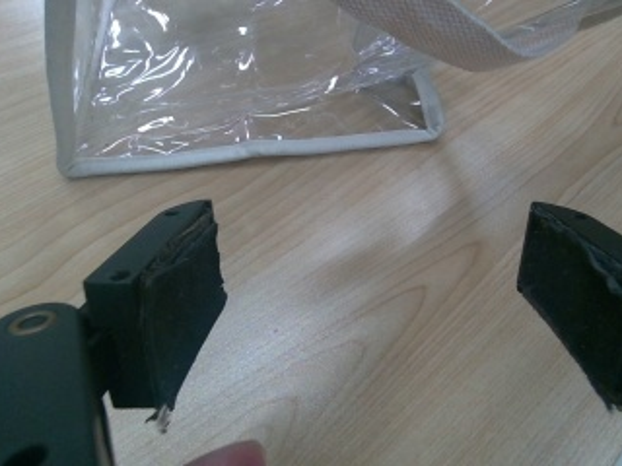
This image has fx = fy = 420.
- distance from camera to the spot at (228, 375)? No need to be exact. Say it as you would aloud.
- Seven inches
- How far away from the viewer does the spot at (350, 303) sit? No need to be exact. Say it as you would aloud.
- Seven inches
- What is the depth value of the spot at (113, 418)? No need to be exact. Say it as you would aloud.
- Six inches
- Can you tell how far the spot at (527, 327) is from the camera? No need to be exact. Say it as you would aloud.
- Seven inches
- Given the spot at (539, 107) and the spot at (444, 369), return the one farther from the camera.
- The spot at (539, 107)
- Does the spot at (103, 307) sit beyond the 2 inches mark from the camera? Write 1 for yes and 0 for no.
- 1
- how far away is the spot at (527, 327) from the spot at (103, 307)
No need to be exact. Say it as you would aloud.
- Seven inches
- I'd like to know the distance between the spot at (350, 303) and the spot at (539, 107). No need to be exact. Say it as you would aloud.
- Seven inches
